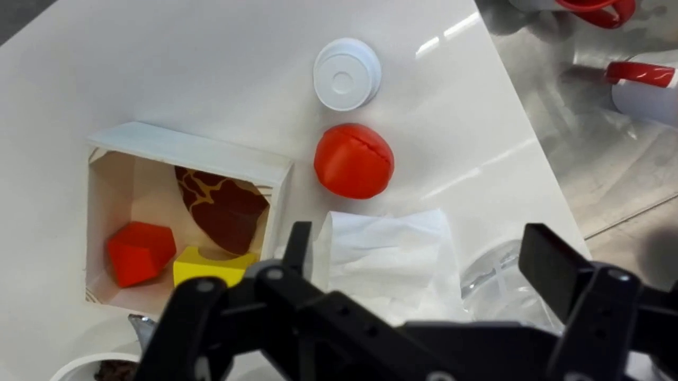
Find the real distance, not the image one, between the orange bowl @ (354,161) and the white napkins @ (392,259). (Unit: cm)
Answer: ~7.6 cm.
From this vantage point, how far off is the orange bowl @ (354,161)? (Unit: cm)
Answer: ~26.6 cm.
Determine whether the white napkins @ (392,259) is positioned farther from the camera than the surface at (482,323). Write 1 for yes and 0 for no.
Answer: 1
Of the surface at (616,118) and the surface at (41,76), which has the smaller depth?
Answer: The surface at (41,76).
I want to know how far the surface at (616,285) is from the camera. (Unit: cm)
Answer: ~10.9 cm.
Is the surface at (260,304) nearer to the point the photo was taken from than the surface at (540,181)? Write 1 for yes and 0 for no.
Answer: 1
